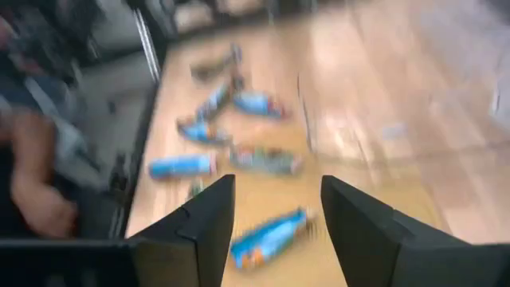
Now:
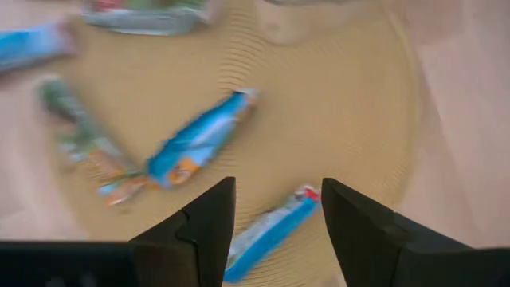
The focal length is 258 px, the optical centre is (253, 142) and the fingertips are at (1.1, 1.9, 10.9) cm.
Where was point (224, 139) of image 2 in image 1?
[284, 243]
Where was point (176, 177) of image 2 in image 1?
[246, 264]
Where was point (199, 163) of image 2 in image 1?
[263, 258]
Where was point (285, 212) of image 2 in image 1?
out of view
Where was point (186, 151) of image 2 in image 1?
[257, 245]
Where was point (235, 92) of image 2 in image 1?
[299, 208]
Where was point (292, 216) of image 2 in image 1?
out of view
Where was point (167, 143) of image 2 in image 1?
[248, 235]
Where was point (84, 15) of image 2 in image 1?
[228, 158]
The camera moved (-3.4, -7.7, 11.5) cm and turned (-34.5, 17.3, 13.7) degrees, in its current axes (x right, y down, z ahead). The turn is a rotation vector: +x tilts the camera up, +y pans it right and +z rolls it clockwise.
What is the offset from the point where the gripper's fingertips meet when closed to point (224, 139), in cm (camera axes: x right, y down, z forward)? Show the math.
In image 1: (284, 243)
Lens distortion: small
Corrected for the turn = (284, 243) rotated by (34.5, -17.3, -13.7) degrees = (208, 82)
Shift in y = 82 - 139 = -57 px
Pixels from centre = 82 - 142 = -60 px
Depth = (focal length * move down - pixels from centre * move ahead) / shift = (258 * (-7.7) - (-60) * 11.5) / (-57) = (-1986.6 - (-690)) / (-57) = -1296.6 / (-57) = 22.7 cm
Right of the camera = (x - centre x) * depth / focal length = (224 - 253) * 22.7 / 258 = -2.6 cm
Down from the camera = (y - centre y) * depth / focal length = (139 - 142) * 22.7 / 258 = -0.3 cm
Offset = (right, down, depth) - fingertips = (-2.6, -0.3, 22.7) - (1.1, 1.9, 10.9) = (-3.7, -2.2, 11.8) cm
Is that point where the fingertips would close? no
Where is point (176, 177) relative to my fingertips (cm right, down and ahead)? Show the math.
In image 1: (246, 264)
Lens distortion: small
Corrected for the turn = (246, 264) rotated by (34.5, -17.3, -13.7) degrees = (178, 110)
Shift in y = 110 - 177 = -67 px
Pixels from centre = 110 - 142 = -32 px
Depth = (focal length * move down - pixels from centre * move ahead) / shift = (258 * (-7.7) - (-32) * 11.5) / (-67) = (-1986.6 - (-368)) / (-67) = -1618.6 / (-67) = 24.2 cm
Right of the camera = (x - centre x) * depth / focal length = (176 - 253) * 24.2 / 258 = -7.2 cm
Down from the camera = (y - centre y) * depth / focal length = (177 - 142) * 24.2 / 258 = 3.3 cm
Offset = (right, down, depth) - fingertips = (-7.2, 3.3, 24.2) - (1.1, 1.9, 10.9) = (-8.3, 1.4, 13.3) cm
Is that point where the fingertips would close? no
